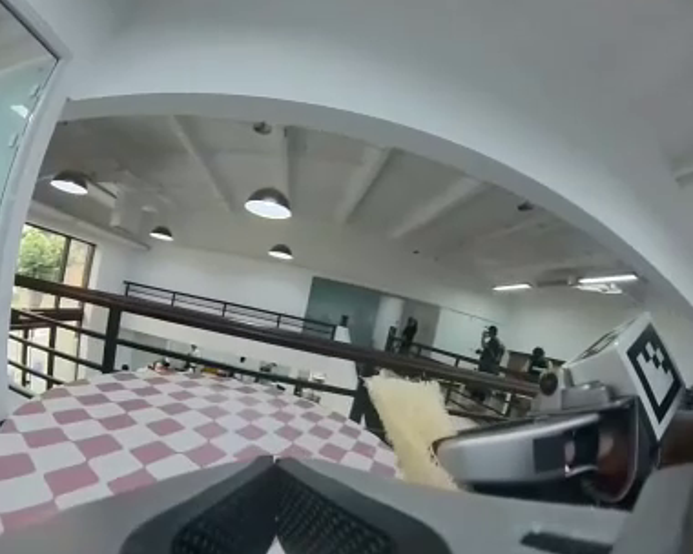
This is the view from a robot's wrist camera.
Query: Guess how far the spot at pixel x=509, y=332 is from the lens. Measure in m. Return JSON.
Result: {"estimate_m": 7.59}
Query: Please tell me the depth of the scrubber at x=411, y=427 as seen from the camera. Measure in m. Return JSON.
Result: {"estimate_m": 0.15}
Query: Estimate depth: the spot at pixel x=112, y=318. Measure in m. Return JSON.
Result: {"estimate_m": 1.09}
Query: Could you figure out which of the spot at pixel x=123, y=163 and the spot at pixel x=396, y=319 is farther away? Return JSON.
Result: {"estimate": "spot at pixel x=396, y=319"}
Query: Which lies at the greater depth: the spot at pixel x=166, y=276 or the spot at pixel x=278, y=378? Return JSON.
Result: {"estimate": "spot at pixel x=166, y=276"}
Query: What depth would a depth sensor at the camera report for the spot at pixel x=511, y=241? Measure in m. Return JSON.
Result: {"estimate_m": 5.46}
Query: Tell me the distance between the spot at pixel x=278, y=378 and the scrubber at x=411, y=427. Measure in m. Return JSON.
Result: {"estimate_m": 1.20}
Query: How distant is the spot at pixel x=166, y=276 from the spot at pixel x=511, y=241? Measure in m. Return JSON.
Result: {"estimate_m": 7.89}
